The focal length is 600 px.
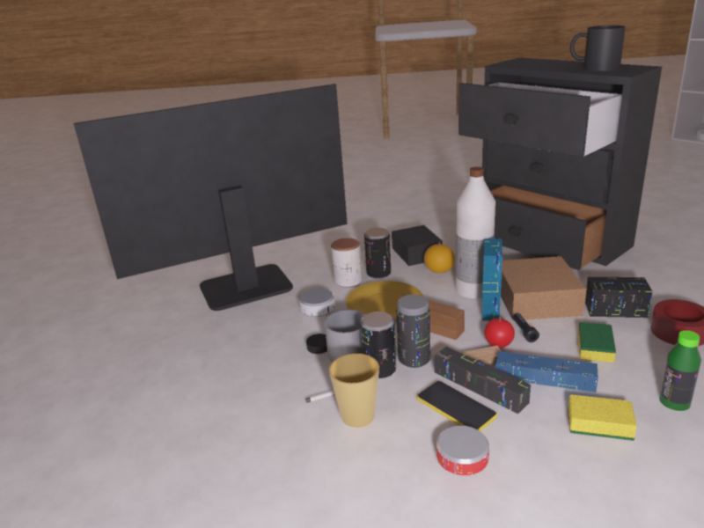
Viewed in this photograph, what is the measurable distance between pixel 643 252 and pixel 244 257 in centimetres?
105.5

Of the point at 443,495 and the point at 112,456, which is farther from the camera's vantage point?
the point at 112,456

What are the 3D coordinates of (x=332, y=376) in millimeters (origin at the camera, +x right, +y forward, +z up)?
(-34, 1032, -194)

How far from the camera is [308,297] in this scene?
4.700 feet

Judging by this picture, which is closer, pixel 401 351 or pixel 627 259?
pixel 401 351

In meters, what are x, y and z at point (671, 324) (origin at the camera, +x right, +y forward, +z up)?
(0.646, 1.208, -0.122)

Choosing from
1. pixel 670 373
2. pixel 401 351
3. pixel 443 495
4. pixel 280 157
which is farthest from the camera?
pixel 280 157

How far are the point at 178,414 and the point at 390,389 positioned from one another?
0.41 metres

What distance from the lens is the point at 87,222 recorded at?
2086 mm

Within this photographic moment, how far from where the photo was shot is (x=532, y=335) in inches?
49.70

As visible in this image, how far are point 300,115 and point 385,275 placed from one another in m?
0.46

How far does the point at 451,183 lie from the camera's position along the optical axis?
2181 millimetres

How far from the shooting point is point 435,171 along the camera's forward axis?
91.30 inches

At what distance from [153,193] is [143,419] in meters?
0.52

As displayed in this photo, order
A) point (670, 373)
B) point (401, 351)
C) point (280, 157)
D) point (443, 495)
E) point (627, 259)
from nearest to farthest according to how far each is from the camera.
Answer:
point (443, 495) → point (670, 373) → point (401, 351) → point (280, 157) → point (627, 259)

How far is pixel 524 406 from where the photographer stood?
1078mm

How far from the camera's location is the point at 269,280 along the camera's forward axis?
157.8cm

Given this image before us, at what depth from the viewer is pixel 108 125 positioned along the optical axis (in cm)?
127.9

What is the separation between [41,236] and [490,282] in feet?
4.98

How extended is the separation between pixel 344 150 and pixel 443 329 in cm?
154.1

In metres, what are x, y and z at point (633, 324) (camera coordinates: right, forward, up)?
(0.611, 1.297, -0.131)

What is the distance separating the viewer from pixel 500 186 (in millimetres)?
1763

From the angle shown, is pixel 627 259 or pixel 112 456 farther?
pixel 627 259
